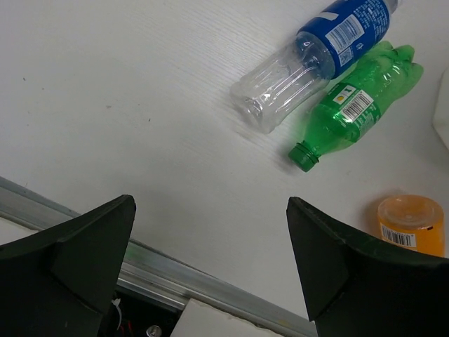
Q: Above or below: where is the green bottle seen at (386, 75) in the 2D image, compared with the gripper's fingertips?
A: above
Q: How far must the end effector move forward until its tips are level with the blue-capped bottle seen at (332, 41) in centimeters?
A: 17.6
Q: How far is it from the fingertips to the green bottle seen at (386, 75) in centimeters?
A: 24.3
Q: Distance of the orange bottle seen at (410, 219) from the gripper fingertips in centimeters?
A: 26.9
